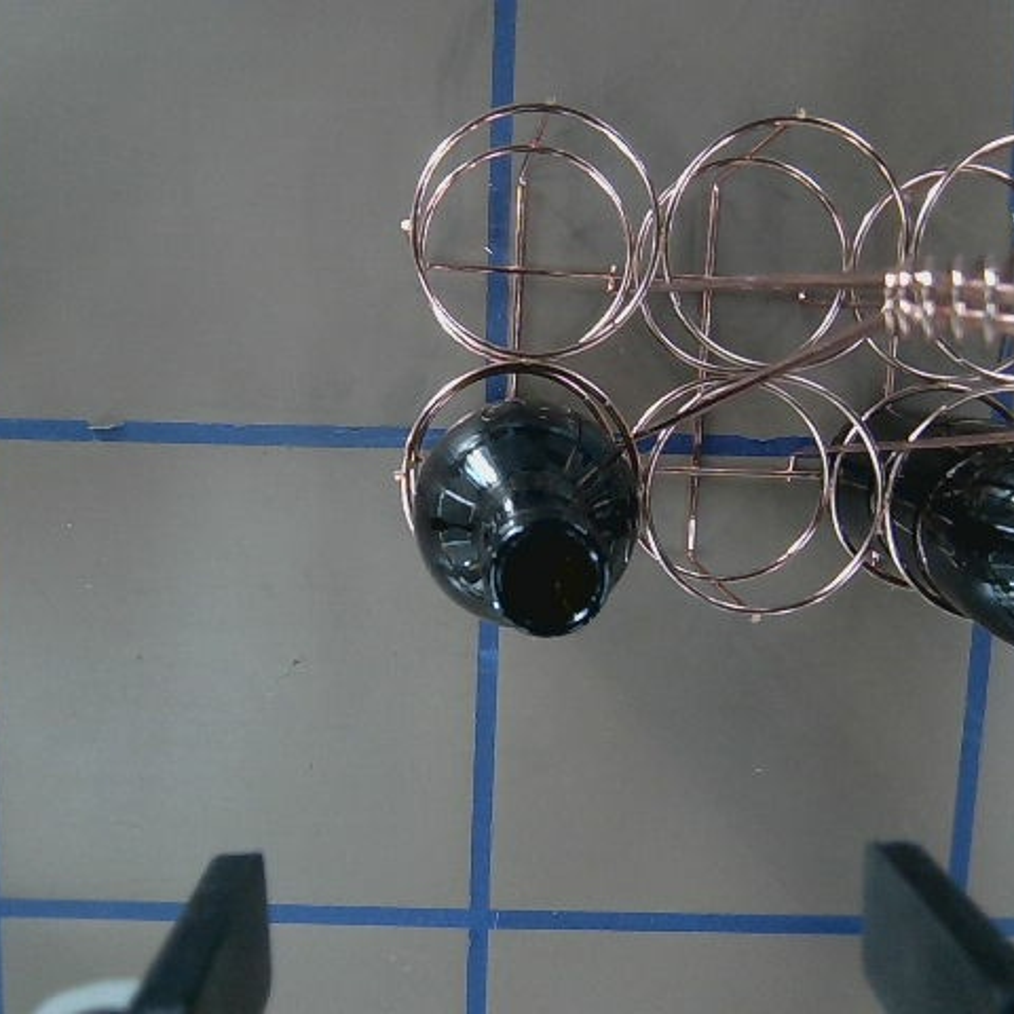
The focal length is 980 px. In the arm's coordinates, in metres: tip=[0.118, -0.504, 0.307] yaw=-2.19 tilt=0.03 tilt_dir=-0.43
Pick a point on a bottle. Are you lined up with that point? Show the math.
Bottle: pixel (516, 533)
Going straight down, the gripper lands at: (517, 585)
Error right in the picture: about -0.005 m
Error up in the picture: about 0.050 m
Picture right, in the arm's axes = (cos(yaw), sin(yaw)) = (cos(-2.19), sin(-2.19)) = (-0.580, -0.814)
Picture up, in the arm's axes = (-sin(yaw), cos(yaw)) = (0.814, -0.580)
Move = error right * picture right + error up * picture up = -0.005 * (-0.580, -0.814) + 0.050 * (0.814, -0.580) = (0.044, -0.025) m
Goal = tip + move = (0.118, -0.504) + (0.044, -0.025) = (0.162, -0.529) m
Length of the move = sqrt(0.044^2 + (-0.025)^2) = 0.051 m
Lined up (within 0.02 m)? 0.051 >= 0.02, so no
